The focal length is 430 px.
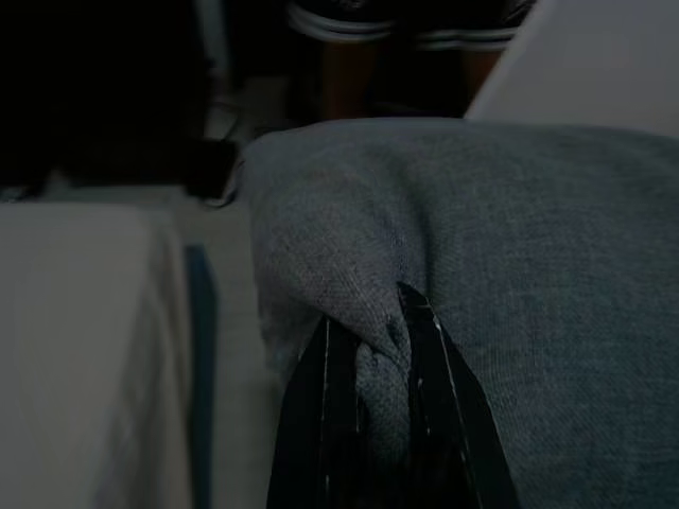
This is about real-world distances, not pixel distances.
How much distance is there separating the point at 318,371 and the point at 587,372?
0.061 metres

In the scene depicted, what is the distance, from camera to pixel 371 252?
91mm

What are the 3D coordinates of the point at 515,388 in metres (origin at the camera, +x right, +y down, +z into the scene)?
(0.036, 0.029, 0.094)

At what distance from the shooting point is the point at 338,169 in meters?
0.127

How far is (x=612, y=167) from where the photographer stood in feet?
0.514

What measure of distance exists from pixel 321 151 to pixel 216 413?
0.841 metres

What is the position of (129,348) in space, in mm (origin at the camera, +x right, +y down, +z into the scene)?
(-270, 116, 545)

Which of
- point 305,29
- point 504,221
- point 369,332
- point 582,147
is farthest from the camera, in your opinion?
point 305,29

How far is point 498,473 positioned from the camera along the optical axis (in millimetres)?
64

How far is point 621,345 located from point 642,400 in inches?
0.48

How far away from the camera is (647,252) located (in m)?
0.121

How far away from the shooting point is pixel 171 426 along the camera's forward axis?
60.2cm

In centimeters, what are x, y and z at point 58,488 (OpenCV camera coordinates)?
(-26.6, 21.5, 40.5)

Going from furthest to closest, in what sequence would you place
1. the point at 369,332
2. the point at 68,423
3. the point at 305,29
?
the point at 305,29, the point at 68,423, the point at 369,332

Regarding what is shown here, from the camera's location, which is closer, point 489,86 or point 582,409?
point 582,409

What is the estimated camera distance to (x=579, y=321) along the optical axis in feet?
0.338

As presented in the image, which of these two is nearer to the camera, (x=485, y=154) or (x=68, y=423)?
(x=485, y=154)

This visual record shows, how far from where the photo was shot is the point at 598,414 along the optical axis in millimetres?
92

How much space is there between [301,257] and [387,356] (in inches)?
1.11

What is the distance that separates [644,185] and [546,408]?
0.100m

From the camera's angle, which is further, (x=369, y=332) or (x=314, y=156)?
(x=314, y=156)

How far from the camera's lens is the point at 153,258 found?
25.63 inches

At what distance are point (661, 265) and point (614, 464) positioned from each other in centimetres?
5.9
